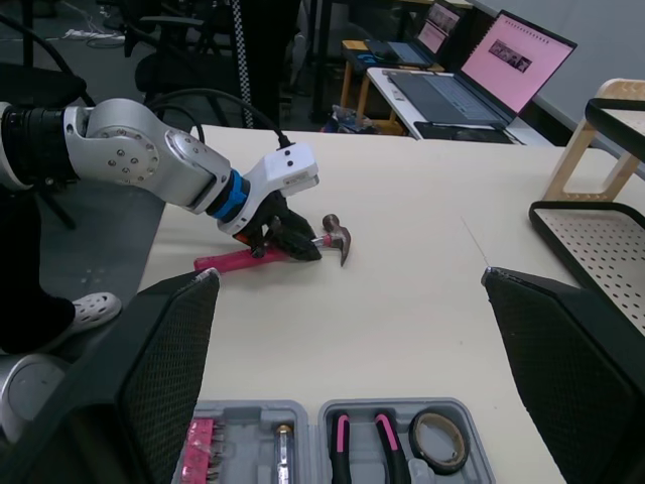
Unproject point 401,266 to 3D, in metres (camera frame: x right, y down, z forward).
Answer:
(0.086, 0.025, 0.444)

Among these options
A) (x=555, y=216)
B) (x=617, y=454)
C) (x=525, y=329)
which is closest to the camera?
(x=617, y=454)

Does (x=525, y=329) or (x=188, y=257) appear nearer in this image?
(x=525, y=329)

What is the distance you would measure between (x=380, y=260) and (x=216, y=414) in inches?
9.42

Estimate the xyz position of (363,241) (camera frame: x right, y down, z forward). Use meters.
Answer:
(0.045, -0.004, 0.468)

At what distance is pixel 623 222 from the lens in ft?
1.78

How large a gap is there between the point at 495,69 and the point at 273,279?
111.0cm

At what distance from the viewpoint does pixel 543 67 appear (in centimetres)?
101.5

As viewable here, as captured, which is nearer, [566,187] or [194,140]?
[194,140]

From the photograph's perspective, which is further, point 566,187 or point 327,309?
point 566,187

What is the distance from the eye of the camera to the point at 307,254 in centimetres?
42.9

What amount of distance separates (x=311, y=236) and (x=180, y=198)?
14.4 centimetres

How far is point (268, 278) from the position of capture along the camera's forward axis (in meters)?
0.41

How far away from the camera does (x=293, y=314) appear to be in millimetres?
375

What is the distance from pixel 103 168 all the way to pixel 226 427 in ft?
0.74

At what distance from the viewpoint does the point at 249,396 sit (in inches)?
12.06

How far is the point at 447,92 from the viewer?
120.9cm

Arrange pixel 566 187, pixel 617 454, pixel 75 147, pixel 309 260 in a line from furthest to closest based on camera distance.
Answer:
pixel 566 187, pixel 309 260, pixel 75 147, pixel 617 454

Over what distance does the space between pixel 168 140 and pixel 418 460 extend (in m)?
0.32

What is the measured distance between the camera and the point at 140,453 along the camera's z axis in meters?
0.06

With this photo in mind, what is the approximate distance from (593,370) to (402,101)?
45.92 inches

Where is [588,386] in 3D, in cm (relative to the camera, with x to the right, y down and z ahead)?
(4.4, 2.4, 6.5)

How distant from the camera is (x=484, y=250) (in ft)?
1.60
